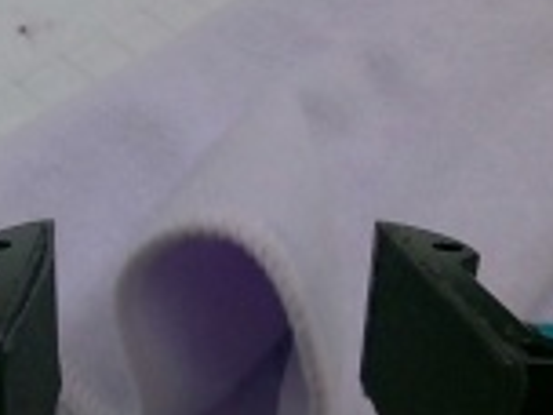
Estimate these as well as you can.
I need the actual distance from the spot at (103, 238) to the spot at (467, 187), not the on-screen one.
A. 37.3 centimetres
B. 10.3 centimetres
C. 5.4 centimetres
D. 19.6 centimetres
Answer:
B. 10.3 centimetres
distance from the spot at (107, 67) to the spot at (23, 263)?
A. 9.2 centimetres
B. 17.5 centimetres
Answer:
B. 17.5 centimetres
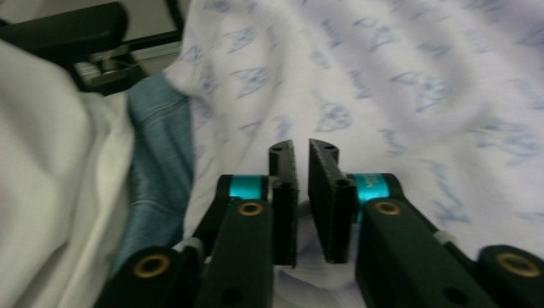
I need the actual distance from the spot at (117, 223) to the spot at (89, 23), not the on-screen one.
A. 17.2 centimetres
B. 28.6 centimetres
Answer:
B. 28.6 centimetres
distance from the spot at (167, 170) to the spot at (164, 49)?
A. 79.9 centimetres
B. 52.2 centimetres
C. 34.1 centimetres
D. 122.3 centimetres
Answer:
D. 122.3 centimetres
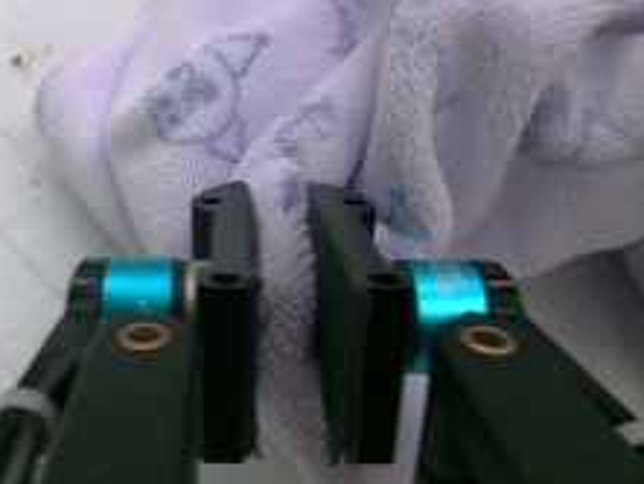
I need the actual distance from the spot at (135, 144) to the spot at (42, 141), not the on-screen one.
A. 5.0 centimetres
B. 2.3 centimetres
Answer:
A. 5.0 centimetres
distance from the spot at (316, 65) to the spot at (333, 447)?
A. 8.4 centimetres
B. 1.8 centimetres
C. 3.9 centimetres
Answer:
A. 8.4 centimetres
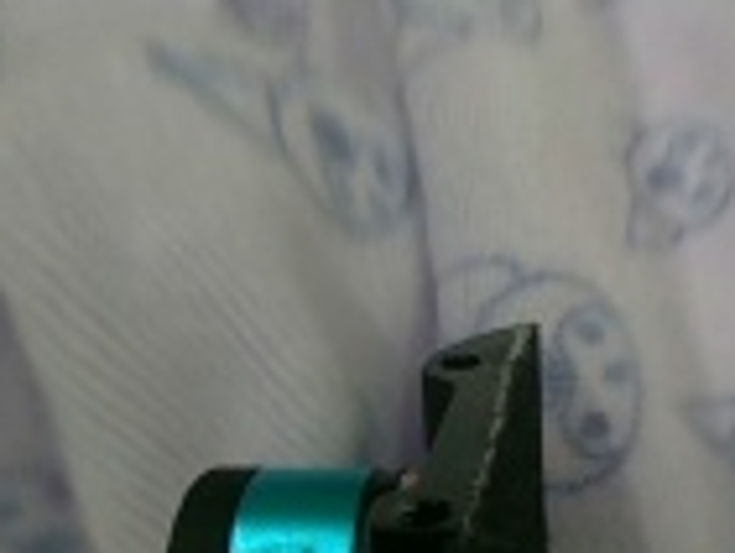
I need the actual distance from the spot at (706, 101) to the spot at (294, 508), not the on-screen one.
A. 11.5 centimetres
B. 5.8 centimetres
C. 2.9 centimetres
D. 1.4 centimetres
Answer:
A. 11.5 centimetres
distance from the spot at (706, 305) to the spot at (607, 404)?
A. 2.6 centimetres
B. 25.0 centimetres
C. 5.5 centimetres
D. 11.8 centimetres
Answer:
A. 2.6 centimetres
